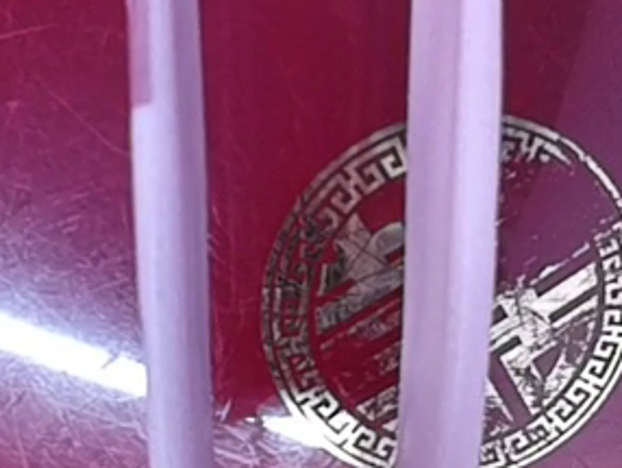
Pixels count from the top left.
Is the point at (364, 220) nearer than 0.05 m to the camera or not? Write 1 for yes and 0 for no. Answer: 0
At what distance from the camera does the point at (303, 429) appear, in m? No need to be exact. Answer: Maybe 0.13 m.
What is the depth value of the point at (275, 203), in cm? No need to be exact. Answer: Approximately 12 cm.
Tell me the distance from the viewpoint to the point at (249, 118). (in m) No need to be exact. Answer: Its depth is about 0.12 m.
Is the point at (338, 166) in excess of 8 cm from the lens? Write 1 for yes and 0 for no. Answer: 1
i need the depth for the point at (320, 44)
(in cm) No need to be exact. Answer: Close to 12 cm.
